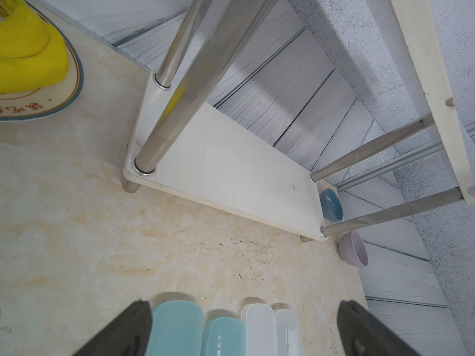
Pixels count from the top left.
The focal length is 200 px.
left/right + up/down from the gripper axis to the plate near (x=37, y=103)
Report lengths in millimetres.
left: 254 millimetres / up: 66 millimetres

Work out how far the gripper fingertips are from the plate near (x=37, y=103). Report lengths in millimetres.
339 millimetres

